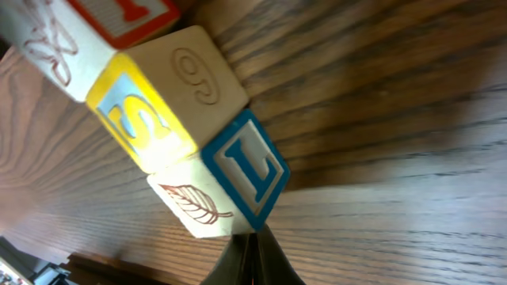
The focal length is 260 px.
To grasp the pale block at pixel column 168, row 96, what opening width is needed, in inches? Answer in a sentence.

The width across the pale block at pixel column 168, row 96 works out to 1.1 inches.

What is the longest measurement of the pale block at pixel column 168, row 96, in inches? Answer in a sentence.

The physical length of the pale block at pixel column 168, row 96 comes to roughly 1.6 inches.

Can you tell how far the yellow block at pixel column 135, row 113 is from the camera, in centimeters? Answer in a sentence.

The distance between the lens and the yellow block at pixel column 135, row 113 is 6.8 centimeters.

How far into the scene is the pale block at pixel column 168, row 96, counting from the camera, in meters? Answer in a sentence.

Looking through the camera, the pale block at pixel column 168, row 96 is about 0.063 meters away.

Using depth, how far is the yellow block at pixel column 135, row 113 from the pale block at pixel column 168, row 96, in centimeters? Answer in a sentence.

The yellow block at pixel column 135, row 113 and the pale block at pixel column 168, row 96 are 1.2 centimeters apart.

